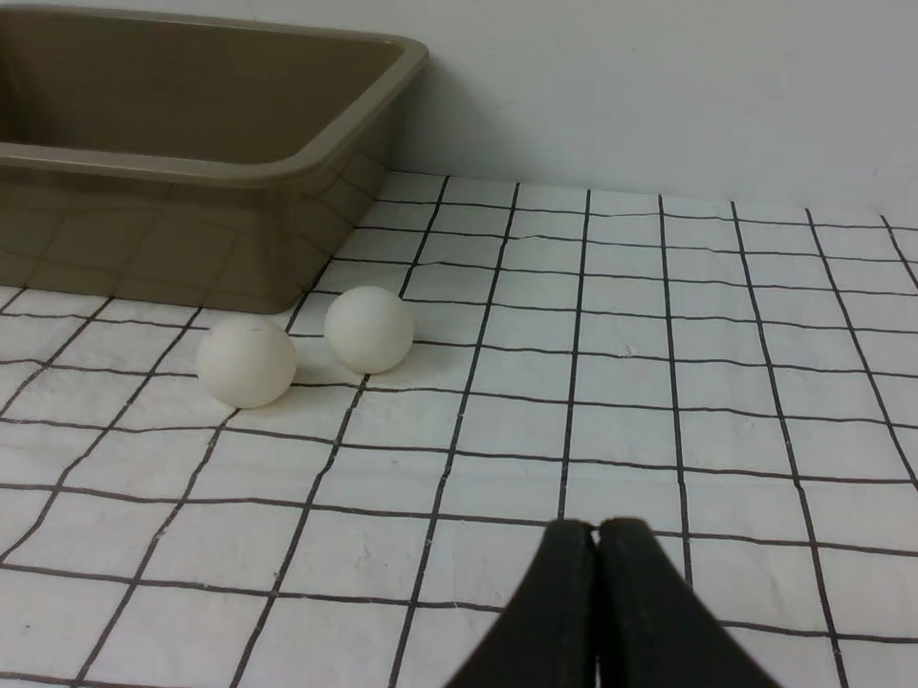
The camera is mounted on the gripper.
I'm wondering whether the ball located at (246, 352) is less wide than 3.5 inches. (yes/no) yes
